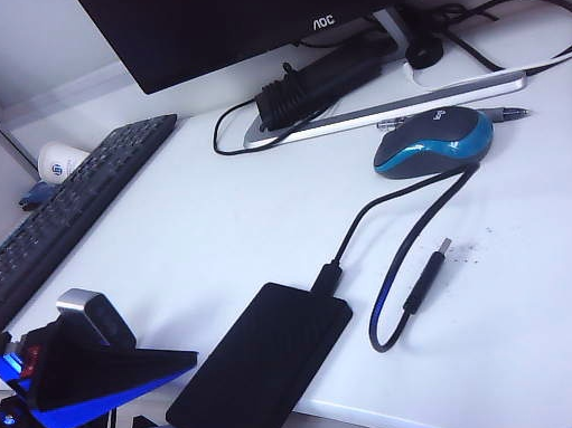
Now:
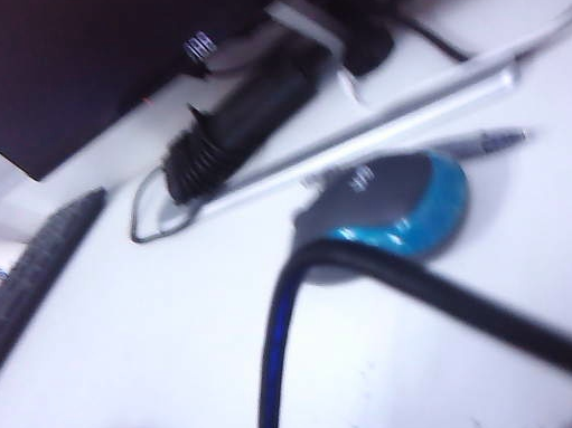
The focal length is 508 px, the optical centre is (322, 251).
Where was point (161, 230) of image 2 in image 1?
[246, 147]
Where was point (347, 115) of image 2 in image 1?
[407, 91]
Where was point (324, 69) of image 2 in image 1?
[389, 60]
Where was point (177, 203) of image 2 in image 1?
[262, 130]
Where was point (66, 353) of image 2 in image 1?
[169, 216]
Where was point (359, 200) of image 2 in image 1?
[436, 126]
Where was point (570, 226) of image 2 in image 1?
[544, 155]
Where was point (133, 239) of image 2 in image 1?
[217, 152]
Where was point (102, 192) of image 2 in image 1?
[175, 119]
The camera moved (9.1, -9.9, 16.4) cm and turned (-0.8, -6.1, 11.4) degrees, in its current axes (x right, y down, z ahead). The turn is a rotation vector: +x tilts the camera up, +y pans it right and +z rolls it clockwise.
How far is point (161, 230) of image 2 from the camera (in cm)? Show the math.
Match in image 1: (246, 147)
Lens distortion: small
With the camera's turn undone = (246, 147) rotated by (0.8, 6.1, -11.4) degrees = (281, 153)
Disparity in x = 281 - 161 = 120 px
Pixels from centre = 281 - 322 = -41 px
Depth = (focal length × move right - pixels from centre × move ahead) / disparity = (508 × 9.1 - (-41) × 16.4) / 120 = (4622.8 - (-672.4)) / 120 = 5295.2 / 120 = 44.1 cm
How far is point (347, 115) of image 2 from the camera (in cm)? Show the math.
Match in image 1: (407, 91)
Lens distortion: small
With the camera's turn undone = (407, 91) rotated by (0.8, 6.1, -11.4) degrees = (429, 60)
Disparity in x = 429 - 347 = 82 px
Pixels from centre = 429 - 322 = 107 px
Depth = (focal length × move right - pixels from centre × move ahead) / disparity = (508 × 9.1 - 107 × 16.4) / 82 = (4622.8 - 1754.8) / 82 = 2868 / 82 = 35.0 cm
